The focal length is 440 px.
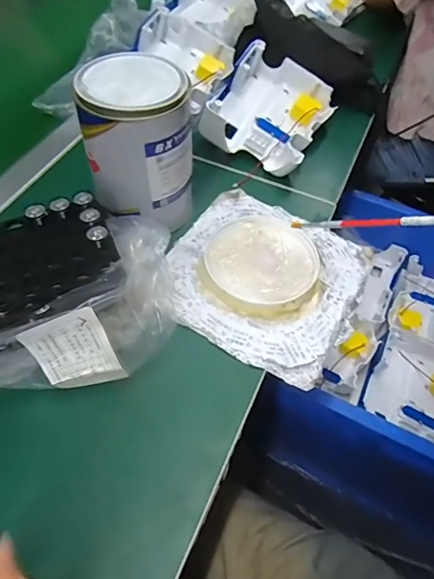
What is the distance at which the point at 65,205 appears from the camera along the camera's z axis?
39.7 centimetres

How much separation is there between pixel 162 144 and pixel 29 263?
0.16 metres

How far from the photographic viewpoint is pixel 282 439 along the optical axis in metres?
0.74

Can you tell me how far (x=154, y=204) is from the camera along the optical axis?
0.45 m

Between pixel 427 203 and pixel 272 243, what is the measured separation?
0.71m

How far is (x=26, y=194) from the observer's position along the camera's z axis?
0.53 meters

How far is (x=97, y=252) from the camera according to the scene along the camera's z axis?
1.238 feet

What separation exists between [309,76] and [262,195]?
20.8 cm

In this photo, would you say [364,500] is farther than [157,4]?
Yes

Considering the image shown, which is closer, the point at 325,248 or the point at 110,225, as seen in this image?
the point at 110,225

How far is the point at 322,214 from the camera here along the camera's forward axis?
527 millimetres

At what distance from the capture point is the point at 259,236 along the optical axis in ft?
1.58

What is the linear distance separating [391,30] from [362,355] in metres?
0.60

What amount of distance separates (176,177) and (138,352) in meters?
0.18

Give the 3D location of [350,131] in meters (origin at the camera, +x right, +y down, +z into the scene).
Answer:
(0.198, -0.235, 0.647)

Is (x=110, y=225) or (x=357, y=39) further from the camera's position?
(x=357, y=39)

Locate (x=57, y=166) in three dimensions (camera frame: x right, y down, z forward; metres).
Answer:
(-0.202, -0.155, 0.550)

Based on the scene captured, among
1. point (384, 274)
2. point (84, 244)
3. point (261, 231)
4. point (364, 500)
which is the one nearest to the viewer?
point (84, 244)

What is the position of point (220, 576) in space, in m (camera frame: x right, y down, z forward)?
(0.003, 0.315, 0.477)

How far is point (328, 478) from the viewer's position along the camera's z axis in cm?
74.9

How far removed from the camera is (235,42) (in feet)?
2.21

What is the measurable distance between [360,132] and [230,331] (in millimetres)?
411

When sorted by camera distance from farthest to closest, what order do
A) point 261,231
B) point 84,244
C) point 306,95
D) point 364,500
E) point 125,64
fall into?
point 364,500
point 306,95
point 261,231
point 125,64
point 84,244
